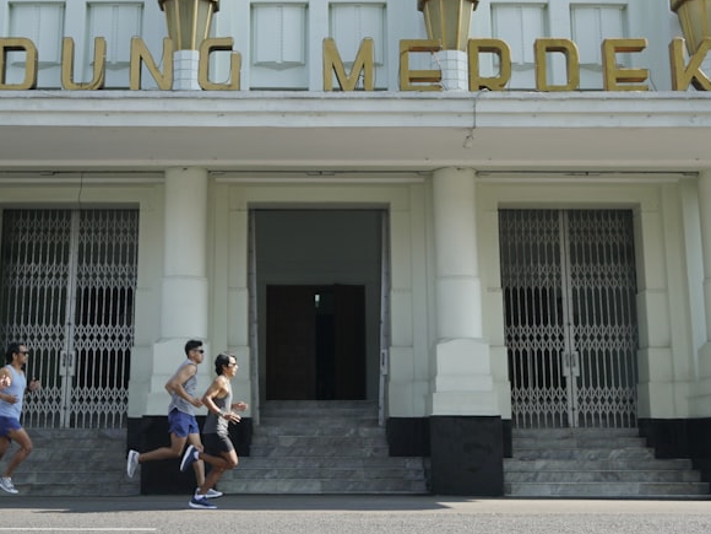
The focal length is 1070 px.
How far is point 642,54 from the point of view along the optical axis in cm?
1501

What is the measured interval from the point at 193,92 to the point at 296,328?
375 inches

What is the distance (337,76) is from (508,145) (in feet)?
7.42

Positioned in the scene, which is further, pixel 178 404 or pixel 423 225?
pixel 423 225

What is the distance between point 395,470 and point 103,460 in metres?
3.73

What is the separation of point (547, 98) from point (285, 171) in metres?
3.83

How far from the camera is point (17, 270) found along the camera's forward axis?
15.1m

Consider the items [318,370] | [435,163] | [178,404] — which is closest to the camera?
[178,404]

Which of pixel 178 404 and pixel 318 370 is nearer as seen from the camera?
pixel 178 404

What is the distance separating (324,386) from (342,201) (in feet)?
23.0

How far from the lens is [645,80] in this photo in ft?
43.9

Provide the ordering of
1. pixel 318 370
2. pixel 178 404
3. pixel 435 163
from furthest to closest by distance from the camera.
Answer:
pixel 318 370
pixel 435 163
pixel 178 404

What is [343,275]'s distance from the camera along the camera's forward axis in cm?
2083

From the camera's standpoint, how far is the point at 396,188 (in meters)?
15.1

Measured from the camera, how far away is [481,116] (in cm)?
1225

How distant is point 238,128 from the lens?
40.4 feet

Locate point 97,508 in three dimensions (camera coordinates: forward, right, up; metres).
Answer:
(10.36, -2.49, -2.33)

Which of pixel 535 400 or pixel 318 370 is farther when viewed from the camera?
pixel 318 370

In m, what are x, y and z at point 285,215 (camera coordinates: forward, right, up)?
(20.72, -1.37, 1.00)

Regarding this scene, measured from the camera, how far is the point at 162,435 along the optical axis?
12.9 meters

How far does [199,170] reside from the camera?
45.5ft

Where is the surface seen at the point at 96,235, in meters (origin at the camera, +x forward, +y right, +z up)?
(15.18, -3.71, 0.45)

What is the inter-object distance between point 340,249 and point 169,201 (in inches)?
294
